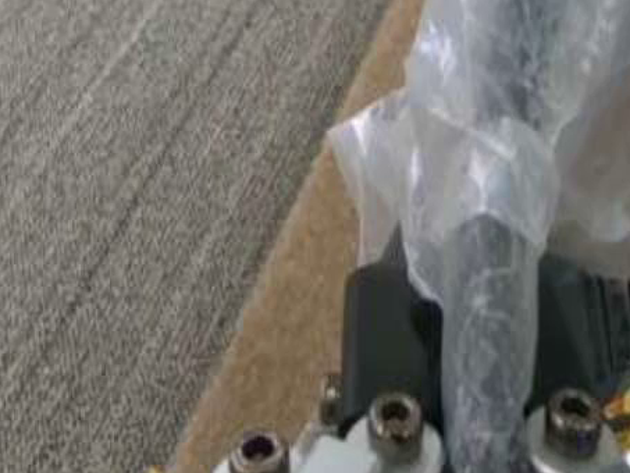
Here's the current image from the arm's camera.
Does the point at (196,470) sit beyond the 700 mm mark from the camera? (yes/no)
no

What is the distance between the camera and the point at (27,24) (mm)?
552 mm

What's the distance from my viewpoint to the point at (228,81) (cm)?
52.1 cm

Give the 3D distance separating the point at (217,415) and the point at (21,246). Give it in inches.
6.4 in

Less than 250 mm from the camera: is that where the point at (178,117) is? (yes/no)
no

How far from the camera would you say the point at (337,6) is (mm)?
562 mm

